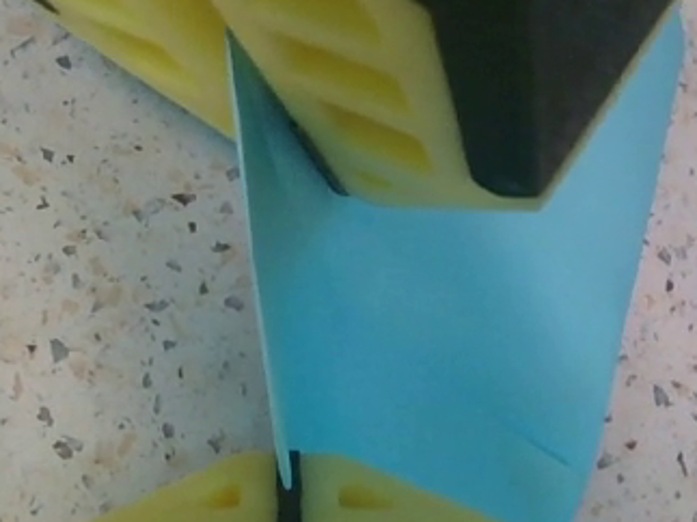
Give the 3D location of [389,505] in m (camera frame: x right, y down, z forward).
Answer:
(0.004, 0.022, 0.079)

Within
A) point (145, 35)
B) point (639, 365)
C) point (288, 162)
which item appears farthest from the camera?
point (639, 365)

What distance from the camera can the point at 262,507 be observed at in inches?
3.09

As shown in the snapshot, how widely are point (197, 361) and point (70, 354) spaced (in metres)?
0.018

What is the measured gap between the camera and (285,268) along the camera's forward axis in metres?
0.116

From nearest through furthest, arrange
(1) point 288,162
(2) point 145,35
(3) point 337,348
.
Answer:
(2) point 145,35 → (1) point 288,162 → (3) point 337,348

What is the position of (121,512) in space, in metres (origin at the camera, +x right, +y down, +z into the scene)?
(-0.020, 0.022, 0.076)

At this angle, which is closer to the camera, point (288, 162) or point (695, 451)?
point (288, 162)

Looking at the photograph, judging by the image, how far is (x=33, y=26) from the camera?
0.116m

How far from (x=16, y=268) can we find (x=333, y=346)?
4.6 cm

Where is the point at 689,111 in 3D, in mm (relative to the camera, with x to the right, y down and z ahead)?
(70, -31, 179)

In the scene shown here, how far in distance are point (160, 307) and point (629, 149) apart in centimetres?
9.8

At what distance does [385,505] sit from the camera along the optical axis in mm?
80

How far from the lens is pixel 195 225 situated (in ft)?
0.403

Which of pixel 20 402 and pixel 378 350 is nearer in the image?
pixel 20 402

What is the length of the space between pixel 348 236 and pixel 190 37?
0.188 feet

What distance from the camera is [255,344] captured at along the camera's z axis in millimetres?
124

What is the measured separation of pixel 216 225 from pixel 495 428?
0.056 meters

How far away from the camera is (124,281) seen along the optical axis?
0.382 feet

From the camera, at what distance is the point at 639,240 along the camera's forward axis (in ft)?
0.536

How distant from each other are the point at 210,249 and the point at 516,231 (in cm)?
5.5

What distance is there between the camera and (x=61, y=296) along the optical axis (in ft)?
0.367

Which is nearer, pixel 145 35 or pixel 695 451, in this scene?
pixel 145 35
